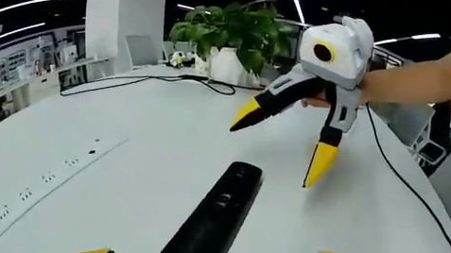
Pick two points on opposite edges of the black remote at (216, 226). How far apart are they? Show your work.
Real size ≈ 4.2 cm
Edges: (194, 209), (233, 240)
Size in pixels = √((233 − 194)² + (240 − 209)²) = 50 px
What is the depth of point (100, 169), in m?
0.223
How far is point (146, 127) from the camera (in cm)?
32.9
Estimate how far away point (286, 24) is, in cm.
53.0
